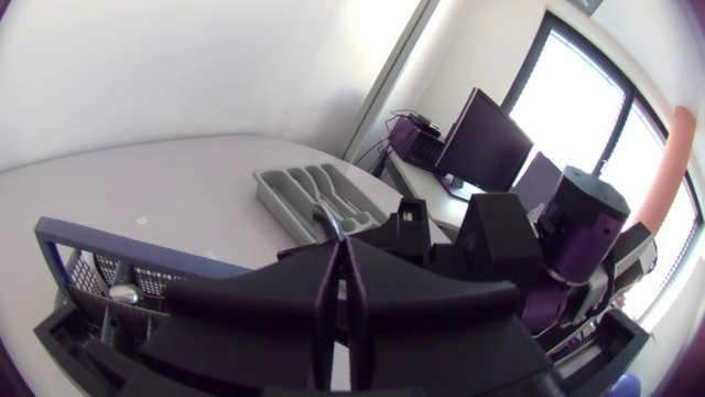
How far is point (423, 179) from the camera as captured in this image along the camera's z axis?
1270mm

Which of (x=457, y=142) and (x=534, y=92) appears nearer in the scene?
(x=457, y=142)

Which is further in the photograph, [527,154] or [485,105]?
[527,154]

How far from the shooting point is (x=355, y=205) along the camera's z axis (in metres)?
0.710

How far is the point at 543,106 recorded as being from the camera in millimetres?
1604

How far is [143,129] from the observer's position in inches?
19.33

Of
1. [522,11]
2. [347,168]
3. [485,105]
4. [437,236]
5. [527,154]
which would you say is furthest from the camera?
[522,11]

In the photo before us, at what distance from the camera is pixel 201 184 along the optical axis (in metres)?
0.501

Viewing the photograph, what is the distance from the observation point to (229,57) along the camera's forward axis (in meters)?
0.583

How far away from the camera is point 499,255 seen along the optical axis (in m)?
0.081

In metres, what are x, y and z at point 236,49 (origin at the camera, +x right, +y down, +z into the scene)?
(-0.294, -0.362, 0.581)

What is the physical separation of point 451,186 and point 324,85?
35.48 inches

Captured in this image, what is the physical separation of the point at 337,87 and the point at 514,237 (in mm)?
1071

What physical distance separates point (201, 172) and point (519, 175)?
1.758 meters

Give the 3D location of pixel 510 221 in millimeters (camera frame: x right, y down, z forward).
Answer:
(75, 19, 93)

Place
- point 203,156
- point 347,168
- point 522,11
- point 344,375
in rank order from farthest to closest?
point 522,11 > point 347,168 > point 203,156 > point 344,375

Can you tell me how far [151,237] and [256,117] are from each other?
0.571 metres

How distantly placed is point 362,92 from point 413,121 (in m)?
0.334

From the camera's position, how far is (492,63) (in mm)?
1664

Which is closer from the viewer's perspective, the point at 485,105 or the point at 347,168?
the point at 347,168

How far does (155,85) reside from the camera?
455mm

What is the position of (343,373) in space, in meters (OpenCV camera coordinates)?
(0.001, 0.296, 0.299)

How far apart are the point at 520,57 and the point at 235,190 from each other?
89.11 inches
